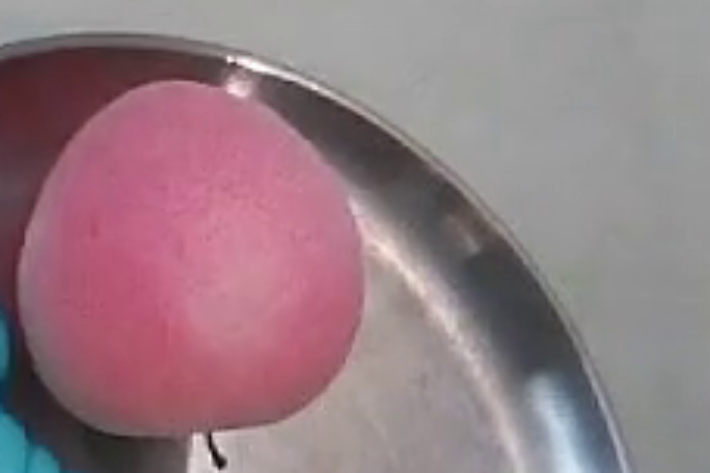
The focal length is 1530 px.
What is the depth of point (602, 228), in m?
0.449
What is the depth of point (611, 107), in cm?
46.6
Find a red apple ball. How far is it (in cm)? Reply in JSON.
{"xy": [191, 287], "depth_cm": 30.2}
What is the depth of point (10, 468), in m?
0.318
